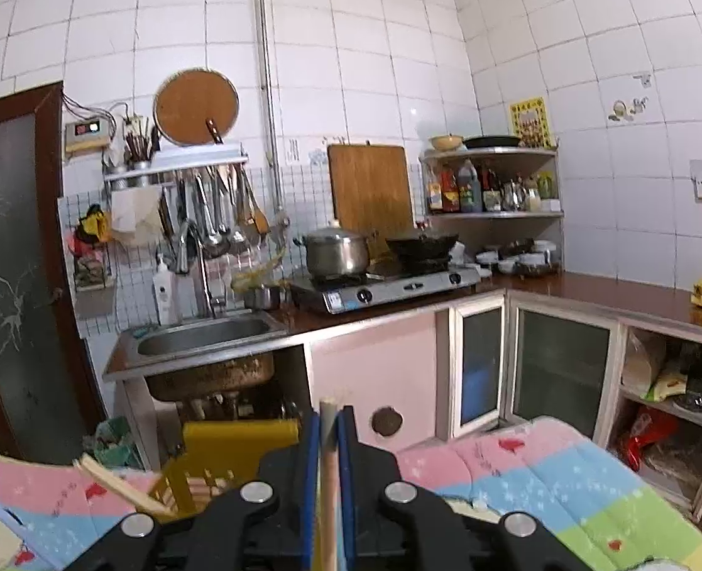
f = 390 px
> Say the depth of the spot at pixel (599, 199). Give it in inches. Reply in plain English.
Approximately 63.2 in.
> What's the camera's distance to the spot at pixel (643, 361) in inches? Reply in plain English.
Roughly 42.3 in.
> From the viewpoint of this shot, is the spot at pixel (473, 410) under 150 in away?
Yes.
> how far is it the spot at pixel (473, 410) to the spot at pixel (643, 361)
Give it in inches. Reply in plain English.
Just about 30.6 in.
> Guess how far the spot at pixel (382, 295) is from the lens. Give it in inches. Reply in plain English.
53.6 in, roughly.
